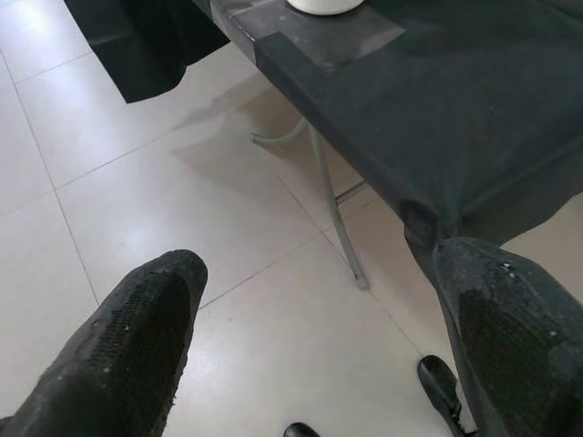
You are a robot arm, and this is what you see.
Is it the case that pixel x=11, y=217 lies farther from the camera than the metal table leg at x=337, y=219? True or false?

true

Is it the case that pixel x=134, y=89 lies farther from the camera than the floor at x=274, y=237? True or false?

false

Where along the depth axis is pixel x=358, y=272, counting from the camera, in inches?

~34.8in

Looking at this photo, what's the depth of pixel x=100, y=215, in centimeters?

~104.4cm

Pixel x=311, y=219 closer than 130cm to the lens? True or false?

true

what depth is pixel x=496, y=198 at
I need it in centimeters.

~21.7cm

